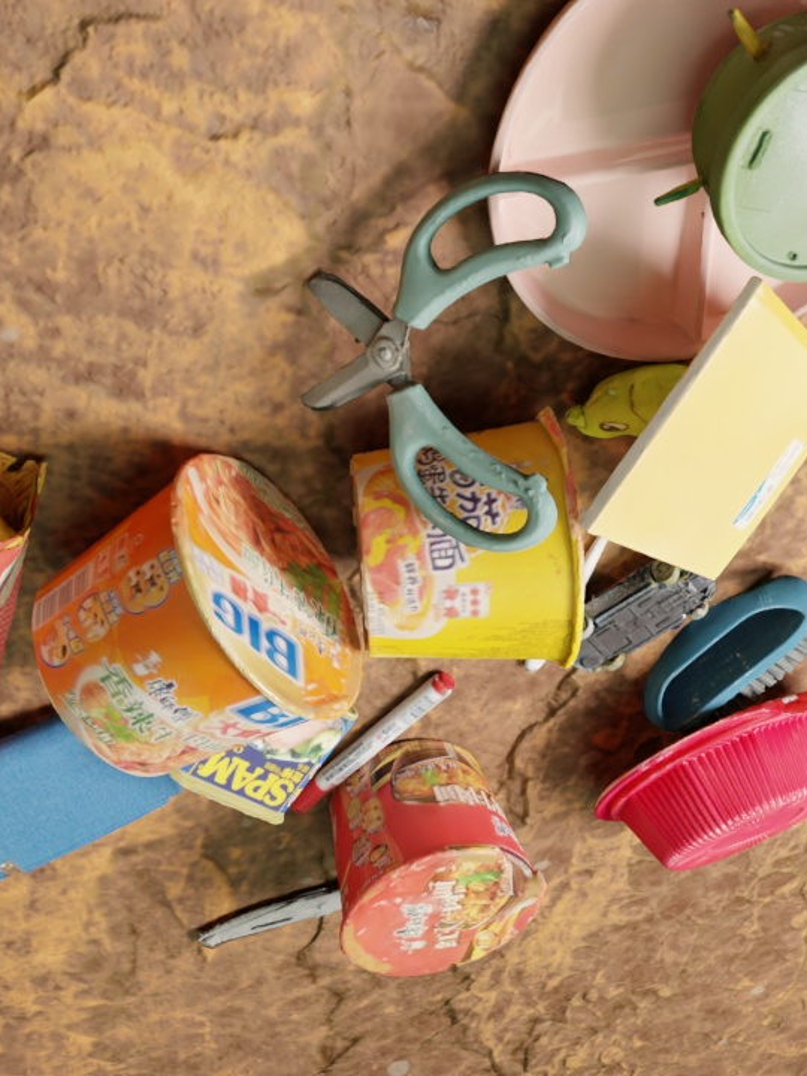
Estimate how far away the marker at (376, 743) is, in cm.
90.6
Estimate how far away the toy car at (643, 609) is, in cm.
86.2
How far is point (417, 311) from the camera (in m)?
0.633
